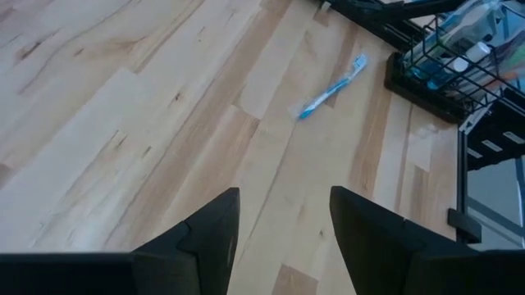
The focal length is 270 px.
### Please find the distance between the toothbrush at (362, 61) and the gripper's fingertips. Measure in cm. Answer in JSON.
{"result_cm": 40.7}

